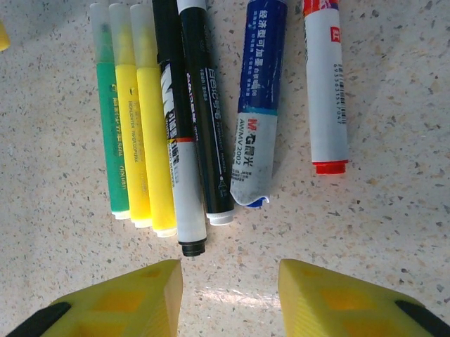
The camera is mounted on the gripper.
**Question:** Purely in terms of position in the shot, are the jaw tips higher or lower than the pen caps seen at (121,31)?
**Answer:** lower

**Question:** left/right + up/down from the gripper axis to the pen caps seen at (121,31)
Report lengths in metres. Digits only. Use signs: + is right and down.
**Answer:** (-0.064, -0.075)

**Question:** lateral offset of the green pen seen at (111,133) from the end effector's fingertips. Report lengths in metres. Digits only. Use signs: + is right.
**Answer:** -0.074

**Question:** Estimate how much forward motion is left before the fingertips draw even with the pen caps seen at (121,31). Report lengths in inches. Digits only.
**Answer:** 4.5

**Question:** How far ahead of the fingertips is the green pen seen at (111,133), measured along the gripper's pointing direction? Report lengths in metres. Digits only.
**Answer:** 0.096

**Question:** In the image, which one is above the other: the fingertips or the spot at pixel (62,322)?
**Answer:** the fingertips

